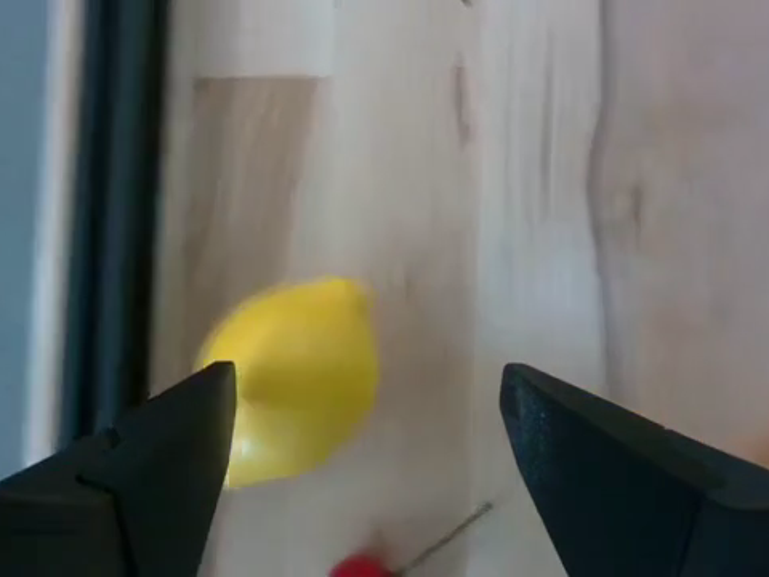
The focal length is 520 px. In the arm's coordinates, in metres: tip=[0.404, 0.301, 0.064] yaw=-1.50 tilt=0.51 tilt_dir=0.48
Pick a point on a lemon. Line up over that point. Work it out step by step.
Lemon: at (289, 380)
Going straight down, the gripper lands at: (391, 376)
Gap right in the picture ~ -0.023 m
Gap up in the picture ~ 0.000 m
Picture right, in the arm's axes = (cos(yaw), sin(yaw)) = (cos(-1.50), sin(-1.50)) = (0.071, -0.997)
Picture up, in the arm's axes = (-sin(yaw), cos(yaw)) = (0.997, 0.071)
Move = gap right * picture right + gap up * picture up = -0.023 * (0.071, -0.997) + 0.000 * (0.997, 0.071) = (-0.002, 0.023) m
Target = tip + move = (0.404, 0.301) + (-0.002, 0.023) = (0.402, 0.324) m
Distance to move = sqrt((-0.002)**2 + 0.023**2) = 0.023 m
Lined up before the move (within 0.02 m)? 0.023 >= 0.02, so no
